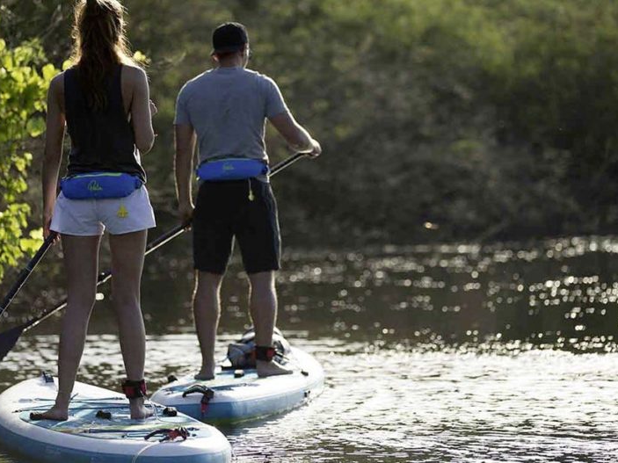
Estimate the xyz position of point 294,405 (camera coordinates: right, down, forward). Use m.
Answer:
(-0.08, 0.98, 19.38)

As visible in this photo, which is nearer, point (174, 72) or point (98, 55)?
point (98, 55)

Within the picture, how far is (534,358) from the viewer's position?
23.9 metres

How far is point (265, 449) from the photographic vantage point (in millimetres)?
16592

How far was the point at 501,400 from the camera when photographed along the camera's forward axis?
19.6m

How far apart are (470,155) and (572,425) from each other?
186 ft

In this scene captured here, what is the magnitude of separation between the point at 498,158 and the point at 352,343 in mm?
48459

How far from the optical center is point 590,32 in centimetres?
7923

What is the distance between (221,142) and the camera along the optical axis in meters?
19.7

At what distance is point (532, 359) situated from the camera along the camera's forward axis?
23.7 m

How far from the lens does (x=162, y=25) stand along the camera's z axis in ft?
173

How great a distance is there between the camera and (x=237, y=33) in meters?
19.7

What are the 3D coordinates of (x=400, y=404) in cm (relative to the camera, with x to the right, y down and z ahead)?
(51, 98, 1945)

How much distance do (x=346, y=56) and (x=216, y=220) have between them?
60223mm

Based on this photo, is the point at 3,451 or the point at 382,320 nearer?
the point at 3,451

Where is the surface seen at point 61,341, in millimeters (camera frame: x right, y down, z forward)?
(-1183, 524, 16453)

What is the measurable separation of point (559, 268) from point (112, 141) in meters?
29.7

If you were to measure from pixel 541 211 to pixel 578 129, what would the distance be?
565 centimetres

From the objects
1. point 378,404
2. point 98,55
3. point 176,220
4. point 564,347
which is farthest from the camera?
point 176,220

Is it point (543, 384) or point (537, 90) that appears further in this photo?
point (537, 90)

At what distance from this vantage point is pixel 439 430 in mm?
17418

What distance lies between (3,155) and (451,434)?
4778mm

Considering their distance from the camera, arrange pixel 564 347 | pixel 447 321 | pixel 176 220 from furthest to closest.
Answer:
pixel 176 220 → pixel 447 321 → pixel 564 347
